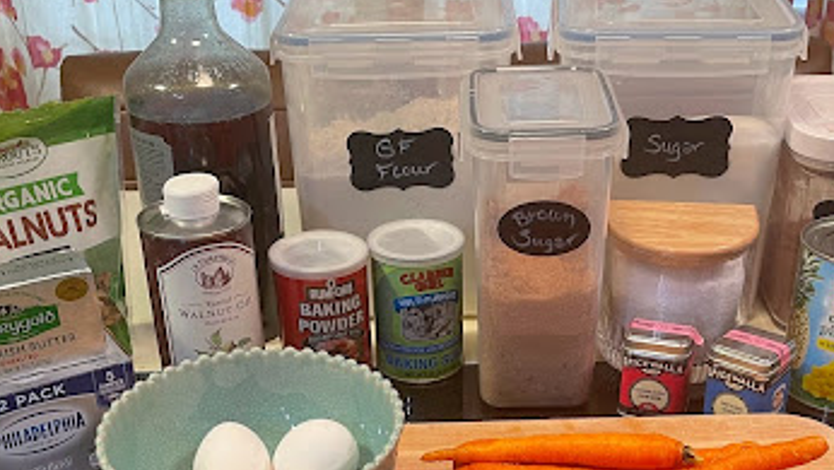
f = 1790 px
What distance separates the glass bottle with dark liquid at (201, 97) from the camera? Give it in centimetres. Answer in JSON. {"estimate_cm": 110.7}
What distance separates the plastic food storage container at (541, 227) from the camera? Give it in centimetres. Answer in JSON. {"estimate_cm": 104.5}
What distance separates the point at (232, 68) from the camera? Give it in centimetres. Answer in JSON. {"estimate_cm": 111.5}
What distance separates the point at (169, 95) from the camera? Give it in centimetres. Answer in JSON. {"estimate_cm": 110.5}
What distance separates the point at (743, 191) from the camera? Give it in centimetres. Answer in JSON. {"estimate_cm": 114.8}
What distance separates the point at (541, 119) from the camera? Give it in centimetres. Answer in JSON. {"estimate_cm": 103.1}
